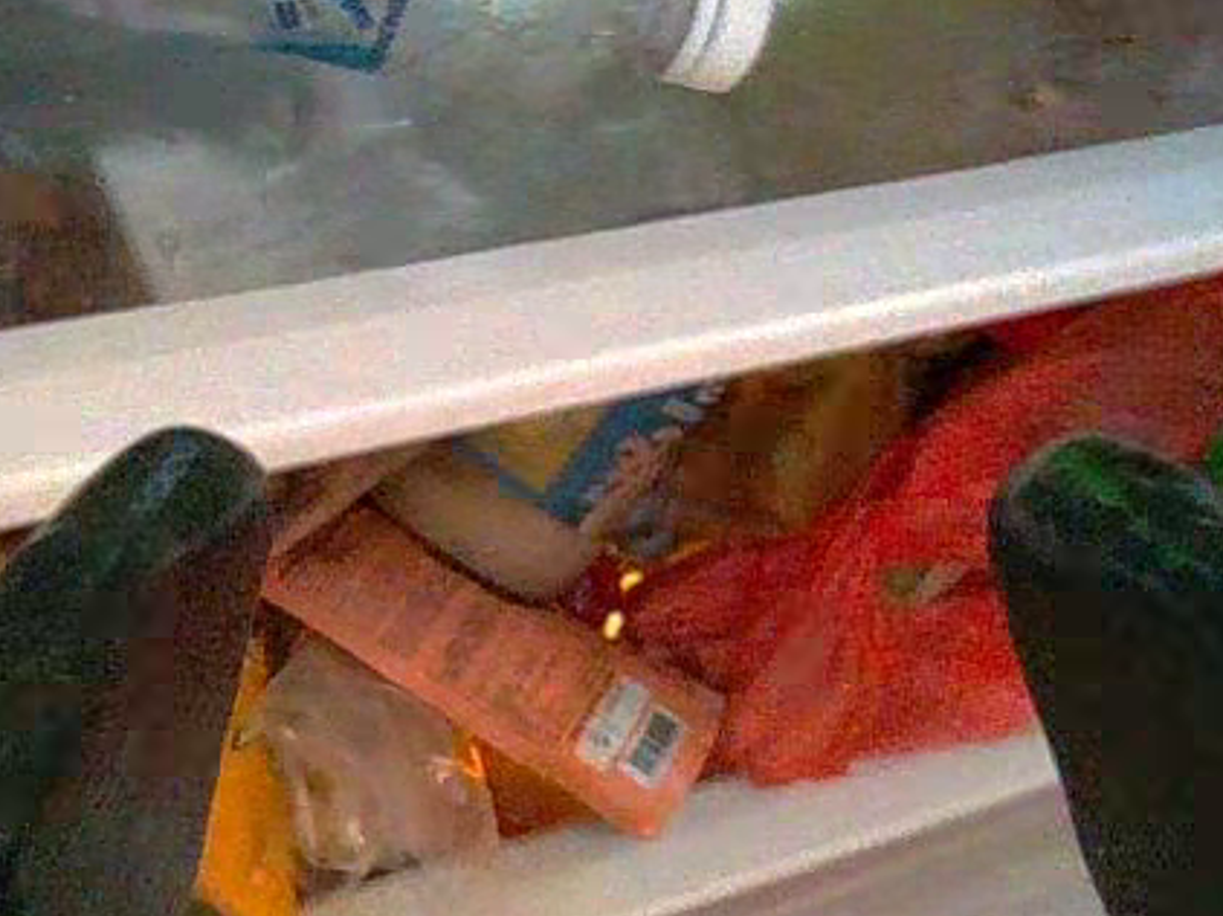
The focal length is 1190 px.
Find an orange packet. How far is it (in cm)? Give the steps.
Location: (581, 711)
Endpoints: (454, 719), (524, 606)
Apparent span = sqrt((524 - 454)^2 + (719 - 606)^2) = 133 px
Actual span: about 4.0 cm
Depth = focal length * actual span / apparent span = 1190 * 4.0 / 133 = 35.8 cm
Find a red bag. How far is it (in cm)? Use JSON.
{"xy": [850, 639], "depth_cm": 36.6}
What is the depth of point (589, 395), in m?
0.194
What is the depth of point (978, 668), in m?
0.358
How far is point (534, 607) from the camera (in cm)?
36.8
